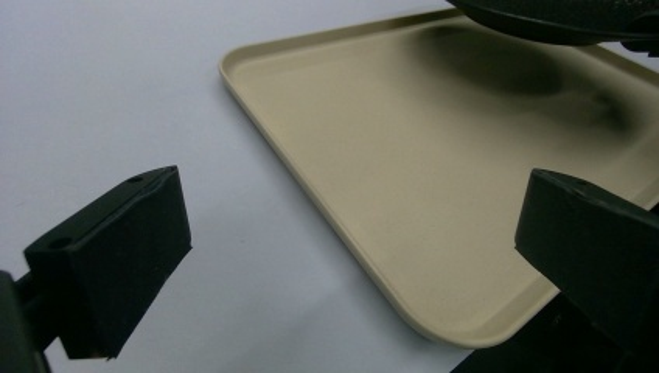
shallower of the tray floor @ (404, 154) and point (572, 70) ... The tray floor @ (404, 154).
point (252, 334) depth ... 14.4cm.
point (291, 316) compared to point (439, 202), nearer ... Point (291, 316).
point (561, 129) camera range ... 27.2cm.
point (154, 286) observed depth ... 7.4cm.
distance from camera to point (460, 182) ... 21.9cm.
